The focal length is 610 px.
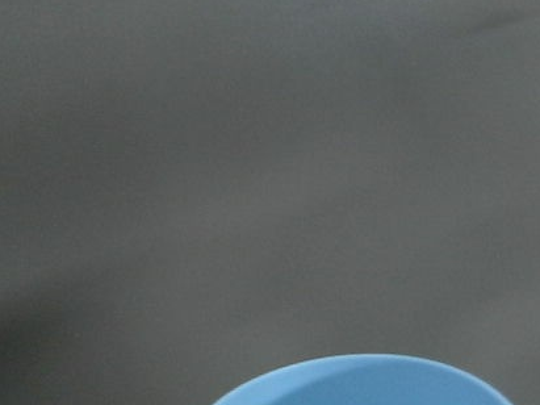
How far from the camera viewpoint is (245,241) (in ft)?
1.076

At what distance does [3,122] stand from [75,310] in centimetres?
11.4

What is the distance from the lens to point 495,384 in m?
0.299

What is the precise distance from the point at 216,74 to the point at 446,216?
157 mm

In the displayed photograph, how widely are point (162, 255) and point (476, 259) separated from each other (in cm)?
16.9

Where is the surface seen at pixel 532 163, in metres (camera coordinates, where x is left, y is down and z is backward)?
(-0.157, -0.023, -0.358)

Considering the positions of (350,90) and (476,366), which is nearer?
(476,366)

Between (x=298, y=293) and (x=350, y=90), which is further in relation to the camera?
(x=350, y=90)

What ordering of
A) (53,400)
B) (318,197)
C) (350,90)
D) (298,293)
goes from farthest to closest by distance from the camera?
(350,90)
(318,197)
(298,293)
(53,400)

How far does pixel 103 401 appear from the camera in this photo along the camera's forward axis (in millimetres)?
290

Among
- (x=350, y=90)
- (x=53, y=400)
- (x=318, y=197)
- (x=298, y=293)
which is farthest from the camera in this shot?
(x=350, y=90)

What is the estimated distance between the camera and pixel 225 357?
11.80 inches

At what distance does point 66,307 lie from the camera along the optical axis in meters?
0.308

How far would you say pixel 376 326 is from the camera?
0.308m

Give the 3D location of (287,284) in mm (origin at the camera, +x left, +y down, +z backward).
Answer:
(-9, 43, -318)

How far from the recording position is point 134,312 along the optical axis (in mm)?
309

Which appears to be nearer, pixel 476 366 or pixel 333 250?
pixel 476 366

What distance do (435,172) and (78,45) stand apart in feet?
0.720

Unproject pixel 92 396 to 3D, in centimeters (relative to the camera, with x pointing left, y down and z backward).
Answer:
(8.3, 9.1, -29.0)

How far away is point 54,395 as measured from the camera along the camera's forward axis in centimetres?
29.0

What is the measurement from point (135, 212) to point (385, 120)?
0.152 m

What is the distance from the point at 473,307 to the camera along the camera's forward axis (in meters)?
0.314

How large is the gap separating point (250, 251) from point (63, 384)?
0.362ft
